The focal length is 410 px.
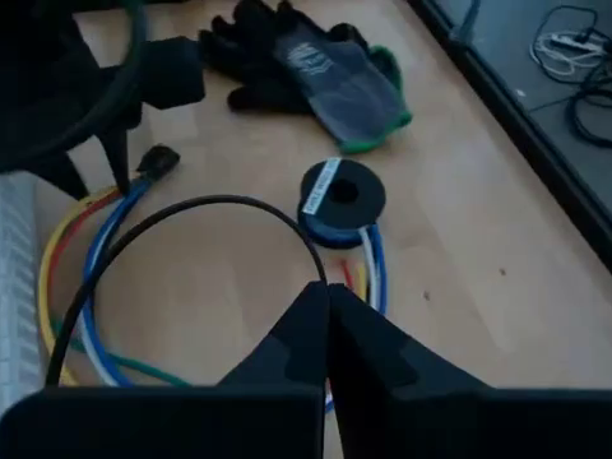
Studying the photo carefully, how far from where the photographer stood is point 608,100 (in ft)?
5.89

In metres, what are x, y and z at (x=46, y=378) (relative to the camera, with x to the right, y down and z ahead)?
(-0.170, 0.097, 0.261)

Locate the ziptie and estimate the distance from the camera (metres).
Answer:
(223, 199), 0.361 metres

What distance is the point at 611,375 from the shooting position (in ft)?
1.04

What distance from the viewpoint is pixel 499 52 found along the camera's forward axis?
188.1cm

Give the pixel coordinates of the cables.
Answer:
(86, 273)

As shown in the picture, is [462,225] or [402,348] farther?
[462,225]

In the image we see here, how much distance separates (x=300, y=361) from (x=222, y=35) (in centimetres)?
45.6

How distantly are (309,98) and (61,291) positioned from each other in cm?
27.9

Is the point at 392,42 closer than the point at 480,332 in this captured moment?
No

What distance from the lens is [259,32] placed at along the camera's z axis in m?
0.44

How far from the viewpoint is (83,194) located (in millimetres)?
313

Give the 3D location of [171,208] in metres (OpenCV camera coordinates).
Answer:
(-0.115, -0.018, 0.347)

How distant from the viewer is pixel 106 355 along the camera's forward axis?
27.5cm

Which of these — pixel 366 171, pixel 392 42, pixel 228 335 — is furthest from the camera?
pixel 392 42

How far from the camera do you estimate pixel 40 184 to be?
1.141ft

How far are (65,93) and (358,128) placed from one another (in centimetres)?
26.4

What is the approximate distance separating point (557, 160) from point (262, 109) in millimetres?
292

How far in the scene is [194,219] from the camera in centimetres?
34.9
